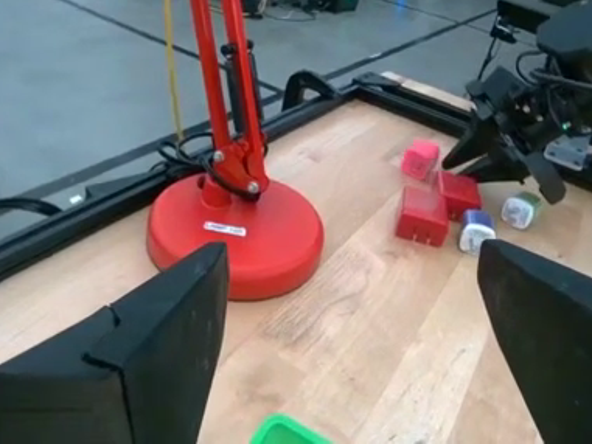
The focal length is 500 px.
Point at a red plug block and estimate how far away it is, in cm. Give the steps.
Location: (423, 224)
Edge pixels: (400, 211), (447, 221)
Span in the image = sqrt((447 - 400)^2 + (221 - 211)^2) = 48 px
Physical span: about 4.4 cm
Depth = focal length * physical span / span in the image = 500 * 4.4 / 48 = 45.8 cm
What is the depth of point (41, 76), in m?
2.562
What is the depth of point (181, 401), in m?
0.078
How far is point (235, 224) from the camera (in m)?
0.404
